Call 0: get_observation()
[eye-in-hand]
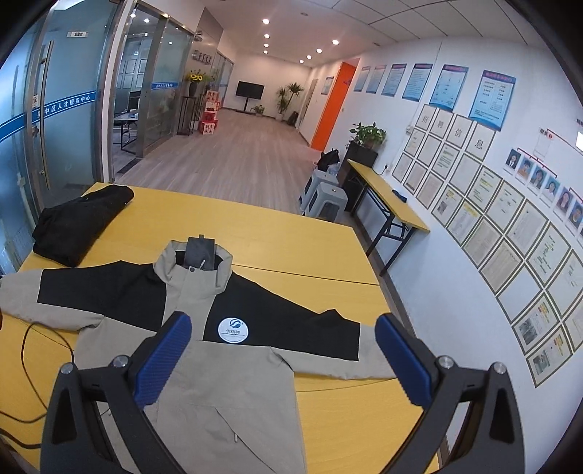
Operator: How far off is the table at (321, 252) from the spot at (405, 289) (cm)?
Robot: The distance from the spot at (405, 289) to the table at (321, 252) is 150 cm.
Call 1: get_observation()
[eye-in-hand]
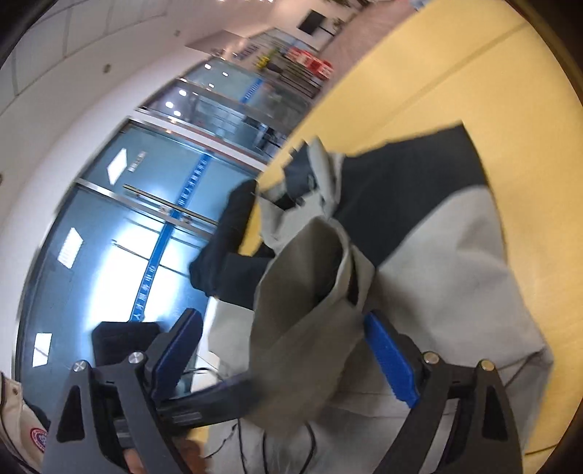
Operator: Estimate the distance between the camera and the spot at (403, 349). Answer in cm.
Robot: Relative to the camera, the spot at (403, 349) sits at a depth of 7 cm.
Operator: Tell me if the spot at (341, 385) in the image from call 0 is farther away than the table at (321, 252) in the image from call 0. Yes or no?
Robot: No.
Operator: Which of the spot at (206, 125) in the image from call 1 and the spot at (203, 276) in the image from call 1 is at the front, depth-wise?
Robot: Between the spot at (206, 125) in the image from call 1 and the spot at (203, 276) in the image from call 1, the one closer to the camera is the spot at (203, 276) in the image from call 1.
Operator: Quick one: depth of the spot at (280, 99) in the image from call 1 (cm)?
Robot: The image puts the spot at (280, 99) in the image from call 1 at a depth of 310 cm.
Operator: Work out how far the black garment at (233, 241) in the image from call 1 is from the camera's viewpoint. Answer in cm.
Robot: In camera coordinates, the black garment at (233, 241) in the image from call 1 has a depth of 74 cm.
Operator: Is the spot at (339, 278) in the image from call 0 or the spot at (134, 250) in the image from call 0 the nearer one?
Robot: Of the spot at (339, 278) in the image from call 0 and the spot at (134, 250) in the image from call 0, the one in front from the camera's view is the spot at (134, 250) in the image from call 0.
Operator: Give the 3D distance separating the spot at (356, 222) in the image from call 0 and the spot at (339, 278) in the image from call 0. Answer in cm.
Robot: The straight-line distance between the spot at (356, 222) in the image from call 0 and the spot at (339, 278) in the image from call 0 is 214 cm.
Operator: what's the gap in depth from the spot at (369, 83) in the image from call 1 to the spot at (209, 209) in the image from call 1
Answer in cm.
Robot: Subtracting the depth of the spot at (369, 83) in the image from call 1 from that of the spot at (209, 209) in the image from call 1 gives 165 cm.
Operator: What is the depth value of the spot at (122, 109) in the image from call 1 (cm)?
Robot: The distance from the camera to the spot at (122, 109) in the image from call 1 is 168 cm.
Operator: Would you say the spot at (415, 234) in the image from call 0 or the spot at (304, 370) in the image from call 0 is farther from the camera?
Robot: Comparing the spot at (304, 370) in the image from call 0 and the spot at (415, 234) in the image from call 0, the more distant object is the spot at (415, 234) in the image from call 0.
